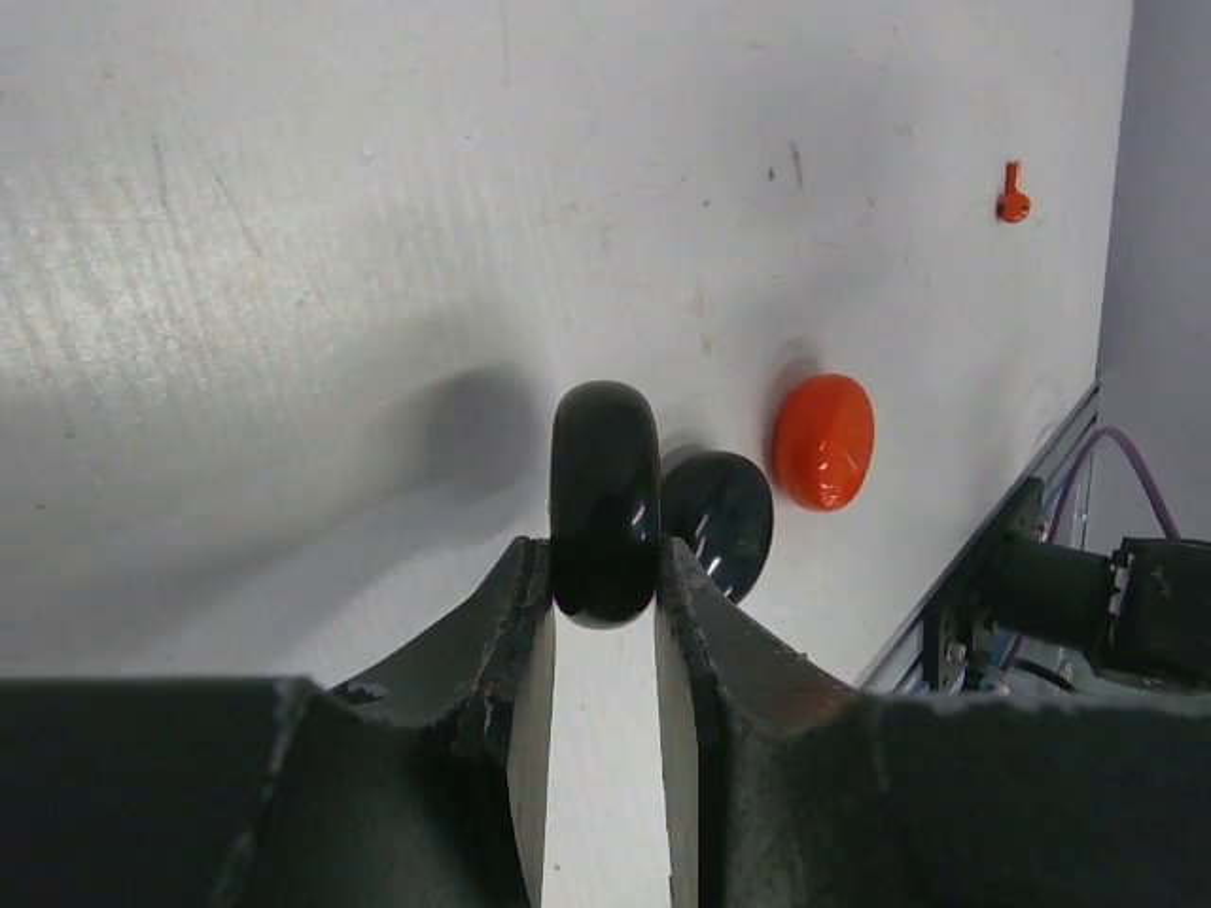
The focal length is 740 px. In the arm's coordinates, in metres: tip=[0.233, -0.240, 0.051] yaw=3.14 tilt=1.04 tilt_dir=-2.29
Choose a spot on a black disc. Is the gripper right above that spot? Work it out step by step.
Black disc: at (602, 439)
Spot straight below the gripper: (497, 522)
Error right in the picture ≈ -0.011 m, after correcting for the viewing angle (in raw pixels, the point is right of the landing spot)
Error up in the picture ≈ 0.025 m
Picture right, in the arm's axes = (cos(yaw), sin(yaw)) = (cos(3.14), sin(3.14)) = (-1.000, 0.002)
Picture up, in the arm's axes = (-sin(yaw), cos(yaw)) = (-0.002, -1.000)
Move = error right × picture right + error up × picture up = -0.011 × (-1.000, 0.002) + 0.025 × (-0.002, -1.000) = (0.011, -0.025) m
Target = tip + move = (0.233, -0.240) + (0.011, -0.025) = (0.244, -0.265) m
Distance to move = √(0.011² + (-0.025)²) = 0.027 m
Lined up (within 0.02 m)? 0.027 ≥ 0.02, so no
